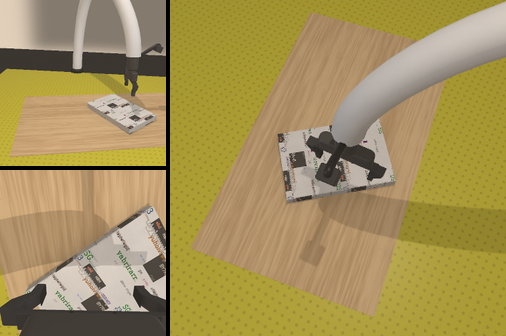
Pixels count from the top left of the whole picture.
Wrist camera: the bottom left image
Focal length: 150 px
(1) How far does the camera sit from the book at pixel (117, 269)?
1. 23.2 centimeters 2. 5.5 centimeters 3. 47.7 centimeters 4. 11.3 centimeters
Solution: 1
(2) Tell me how far into the scene the point at (127, 283) sits, measured from the camera.
1. 23.9 centimeters 2. 34.1 centimeters
Solution: 1
(3) What distance separates the point at (117, 239) from the camera?
1. 11.2 centimeters 2. 21.9 centimeters
Solution: 2
(4) Would you say the point at (120, 185) lies more than 10 centimeters from where the camera is?
1. No 2. Yes
Solution: 2
(5) Measure the straight-line distance from the point at (69, 181) to the book at pixel (117, 269).
1. 126.6 centimeters 2. 61.2 centimeters 3. 29.6 centimeters 4. 14.3 centimeters
Solution: 4
(6) What is the distance between the camera and the point at (103, 294)?
1. 24.3 centimeters 2. 63.1 centimeters 3. 39.2 centimeters 4. 101.5 centimeters
Solution: 1
